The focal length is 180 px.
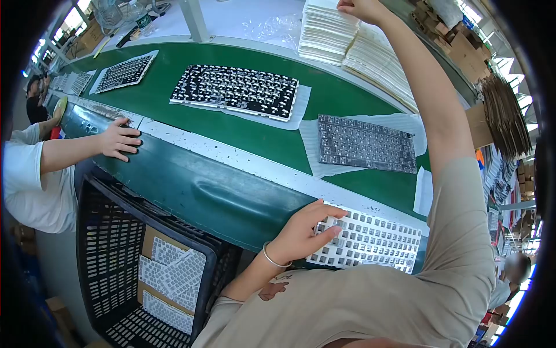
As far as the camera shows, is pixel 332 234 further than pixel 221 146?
No

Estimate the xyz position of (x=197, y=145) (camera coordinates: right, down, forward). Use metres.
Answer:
(-0.175, -0.069, 0.365)

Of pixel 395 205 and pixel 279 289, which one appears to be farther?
pixel 395 205

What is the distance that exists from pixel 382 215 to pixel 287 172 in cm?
24.6

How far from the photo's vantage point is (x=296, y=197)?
0.360 meters

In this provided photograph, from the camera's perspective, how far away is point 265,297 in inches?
9.27

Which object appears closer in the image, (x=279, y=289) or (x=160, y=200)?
(x=279, y=289)

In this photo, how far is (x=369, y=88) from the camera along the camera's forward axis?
410 millimetres

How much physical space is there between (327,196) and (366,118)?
235mm

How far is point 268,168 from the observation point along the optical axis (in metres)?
0.365

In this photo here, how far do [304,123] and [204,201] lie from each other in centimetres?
27.6

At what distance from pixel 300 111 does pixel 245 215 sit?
0.853 feet

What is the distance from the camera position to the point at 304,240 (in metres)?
0.273

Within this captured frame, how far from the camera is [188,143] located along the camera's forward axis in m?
0.364

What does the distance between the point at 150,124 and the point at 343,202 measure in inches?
20.25

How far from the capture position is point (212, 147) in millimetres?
367

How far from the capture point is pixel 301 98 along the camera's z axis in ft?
1.301

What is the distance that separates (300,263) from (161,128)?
0.457 meters

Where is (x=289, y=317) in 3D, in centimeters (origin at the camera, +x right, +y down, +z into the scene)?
(1.7, 18.4, 17.9)

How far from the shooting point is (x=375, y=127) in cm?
39.6

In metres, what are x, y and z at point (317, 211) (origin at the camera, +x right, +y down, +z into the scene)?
(0.067, 0.056, 0.283)
